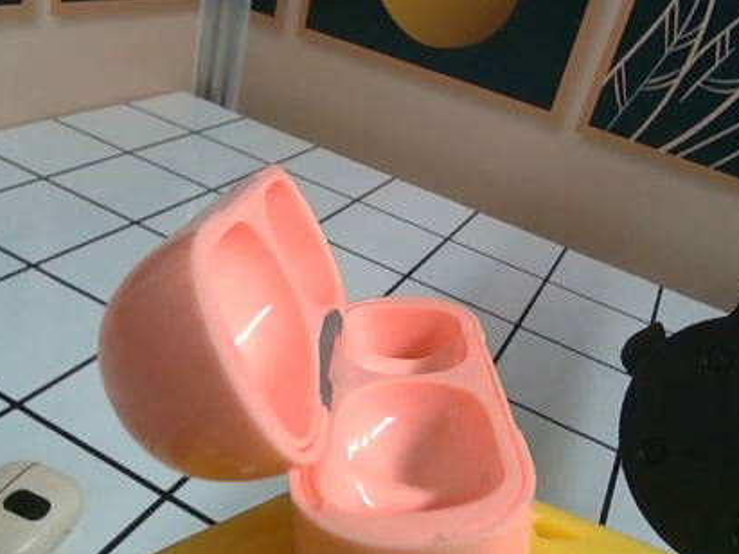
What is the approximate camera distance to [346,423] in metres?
0.07

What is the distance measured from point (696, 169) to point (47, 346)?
61.0 cm

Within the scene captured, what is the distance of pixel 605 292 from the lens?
65.4 cm

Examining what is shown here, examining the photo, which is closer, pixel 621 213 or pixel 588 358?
pixel 588 358

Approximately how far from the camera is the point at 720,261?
72.5 centimetres

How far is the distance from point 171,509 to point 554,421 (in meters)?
0.25

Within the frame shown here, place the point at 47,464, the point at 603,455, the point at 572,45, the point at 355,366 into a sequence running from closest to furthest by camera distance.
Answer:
the point at 355,366
the point at 47,464
the point at 603,455
the point at 572,45

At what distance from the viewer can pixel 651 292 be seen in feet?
2.23

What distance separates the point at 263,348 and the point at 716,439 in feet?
0.42

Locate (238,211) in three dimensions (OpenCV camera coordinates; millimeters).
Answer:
(-14, -7, 77)

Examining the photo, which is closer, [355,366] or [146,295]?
[146,295]

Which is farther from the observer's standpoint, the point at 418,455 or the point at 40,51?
the point at 40,51

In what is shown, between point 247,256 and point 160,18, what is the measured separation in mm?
806

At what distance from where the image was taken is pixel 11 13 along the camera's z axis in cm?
62.8

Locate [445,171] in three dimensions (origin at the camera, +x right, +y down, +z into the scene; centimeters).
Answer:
(8.8, -12.1, 82.1)

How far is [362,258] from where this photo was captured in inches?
23.94

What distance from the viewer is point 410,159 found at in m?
0.83

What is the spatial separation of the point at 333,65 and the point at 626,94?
1.102 feet

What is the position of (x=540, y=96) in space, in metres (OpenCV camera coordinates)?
(0.182, -0.192, 0.749)

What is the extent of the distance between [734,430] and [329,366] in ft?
0.38

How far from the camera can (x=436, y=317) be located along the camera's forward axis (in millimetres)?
96

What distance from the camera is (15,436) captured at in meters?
0.36

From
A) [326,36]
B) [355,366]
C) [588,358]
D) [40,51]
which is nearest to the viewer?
[355,366]
